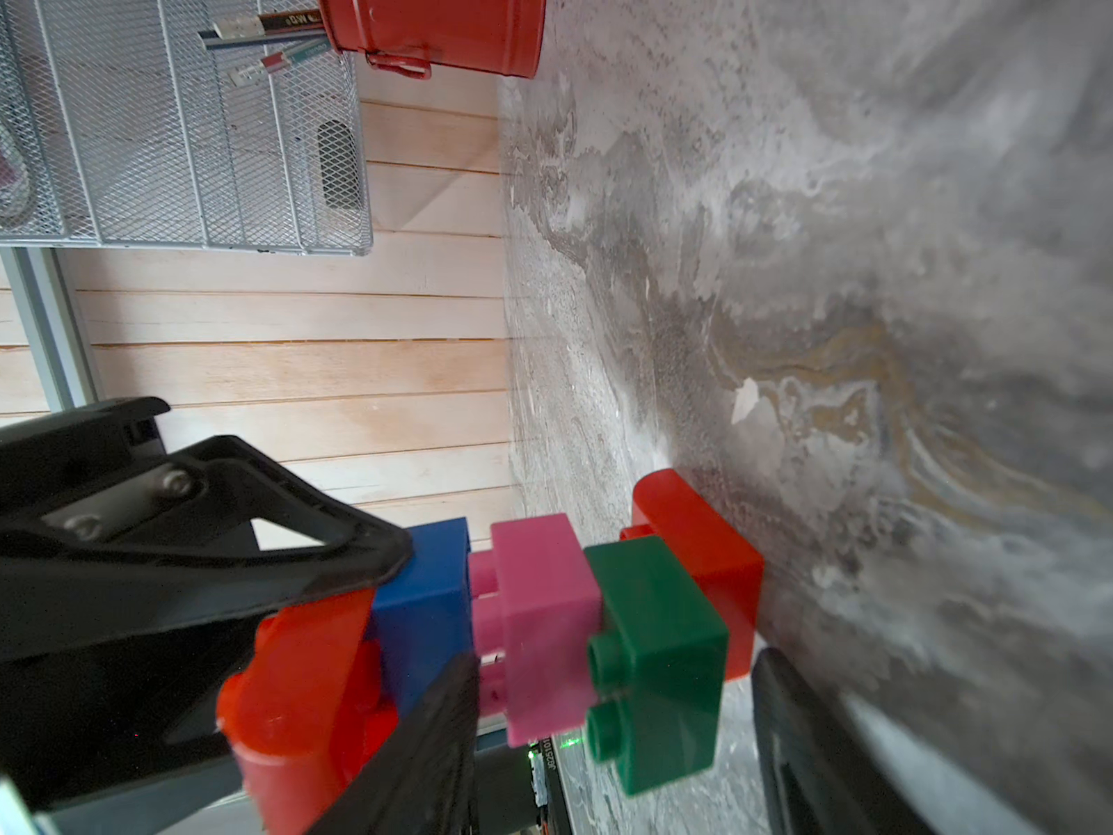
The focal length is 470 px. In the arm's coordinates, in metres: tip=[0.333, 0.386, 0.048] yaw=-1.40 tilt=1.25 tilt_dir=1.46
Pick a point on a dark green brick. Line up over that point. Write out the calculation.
Dark green brick: pixel (658, 665)
Where the gripper would land: (739, 648)
Error right in the image ≈ 0.018 m, after correcting for the viewing angle (in raw pixels, the point is left of the landing spot)
Error up in the image ≈ 0.016 m, after correcting for the viewing angle (in raw pixels, the point is below the landing spot)
Image right, in the arm's axes = (cos(yaw), sin(yaw)) = (cos(-1.40), sin(-1.40)) = (0.170, -0.985)
Image up, in the arm's axes = (-sin(yaw), cos(yaw)) = (0.985, 0.170)
Move = error right × image right + error up × image up = 0.018 × (0.170, -0.985) + 0.016 × (0.985, 0.170) = (0.019, -0.015) m
Goal = tip + move = (0.333, 0.386) + (0.019, -0.015) = (0.352, 0.371) m
Length of the move = √(0.019² + (-0.015)²) = 0.024 m
Lined up before the move (within 0.02 m)? 0.024 ≥ 0.02, so no
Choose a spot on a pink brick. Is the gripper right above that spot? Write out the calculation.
Pink brick: pixel (543, 614)
Where the gripper would land: (739, 648)
Error right in the image ≈ 0.004 m
Error up in the image ≈ 0.020 m
Image right, in the arm's axes = (cos(yaw), sin(yaw)) = (cos(-1.40), sin(-1.40)) = (0.170, -0.985)
Image up, in the arm's axes = (-sin(yaw), cos(yaw)) = (0.985, 0.170)
Move = error right × image right + error up × image up = 0.004 × (0.170, -0.985) + 0.020 × (0.985, 0.170) = (0.020, -0.001) m
Goal = tip + move = (0.333, 0.386) + (0.020, -0.001) = (0.353, 0.385) m
Length of the move = √(0.020² + (-0.001)²) = 0.02002 m
Lined up (within 0.02 m)? 0.02002 ≥ 0.02, so no
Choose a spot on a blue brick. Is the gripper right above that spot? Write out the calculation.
Blue brick: pixel (423, 578)
Where the gripper would land: (739, 648)
Error right in the image ≈ -0.024 m
Error up in the image ≈ 0.014 m
Image right, in the arm's axes = (cos(yaw), sin(yaw)) = (cos(-1.40), sin(-1.40)) = (0.170, -0.985)
Image up, in the arm's axes = (-sin(yaw), cos(yaw)) = (0.985, 0.170)
Move = error right × image right + error up × image up = -0.024 × (0.170, -0.985) + 0.014 × (0.985, 0.170) = (0.010, 0.026) m
Goal = tip + move = (0.333, 0.386) + (0.010, 0.026) = (0.343, 0.412) m
Length of the move = √(0.010² + 0.026²) = 0.028 m
Lined up (within 0.02 m)? 0.028 ≥ 0.02, so no
